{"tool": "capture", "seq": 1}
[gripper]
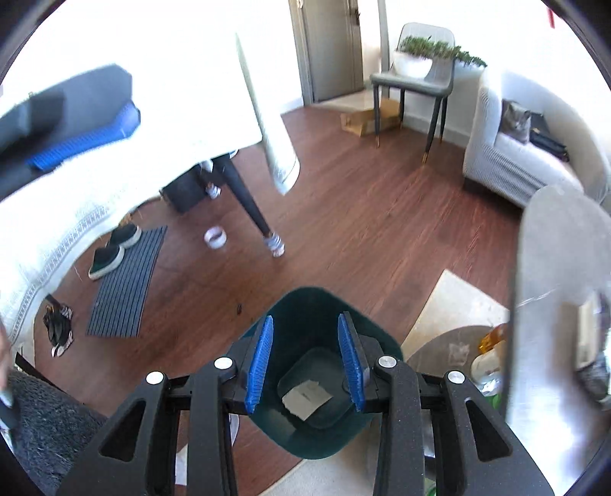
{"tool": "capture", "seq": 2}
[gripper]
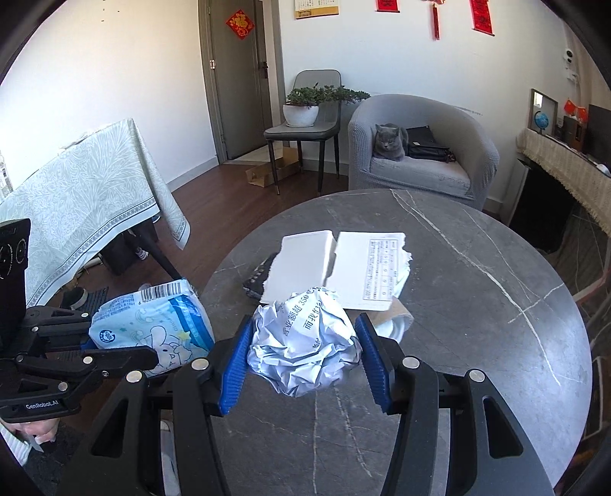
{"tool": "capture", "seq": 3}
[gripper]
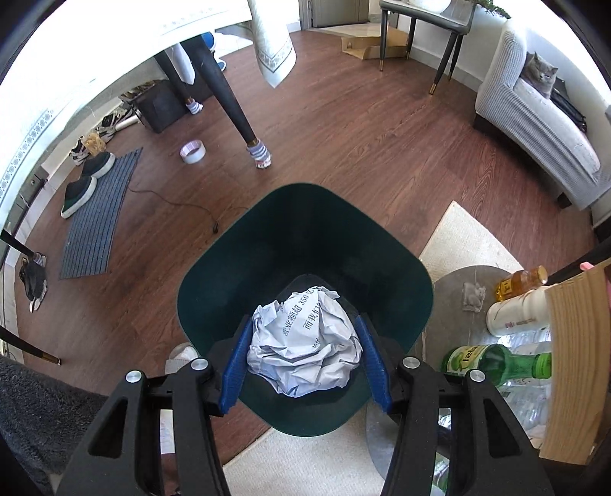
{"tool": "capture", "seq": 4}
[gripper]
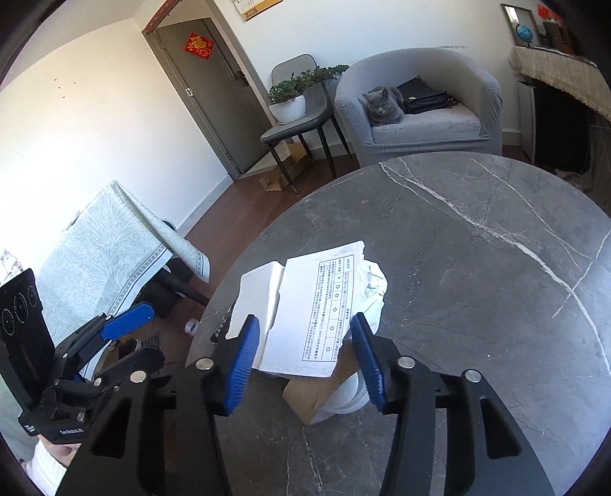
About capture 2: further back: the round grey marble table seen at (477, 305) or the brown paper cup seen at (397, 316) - the round grey marble table
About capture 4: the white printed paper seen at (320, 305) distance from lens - 12.2 centimetres
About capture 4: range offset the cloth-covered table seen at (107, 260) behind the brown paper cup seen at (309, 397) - 35.9 centimetres
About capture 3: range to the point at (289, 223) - 32.4 centimetres
